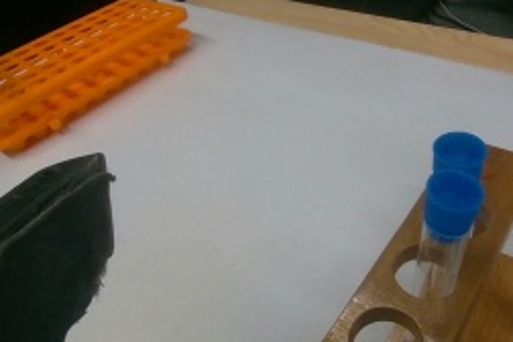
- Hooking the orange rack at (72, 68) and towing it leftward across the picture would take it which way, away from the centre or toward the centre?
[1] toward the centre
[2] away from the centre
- [2] away from the centre
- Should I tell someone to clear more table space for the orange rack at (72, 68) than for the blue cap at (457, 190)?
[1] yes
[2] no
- [1] yes
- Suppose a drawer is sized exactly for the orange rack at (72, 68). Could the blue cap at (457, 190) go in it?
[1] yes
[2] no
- [1] yes
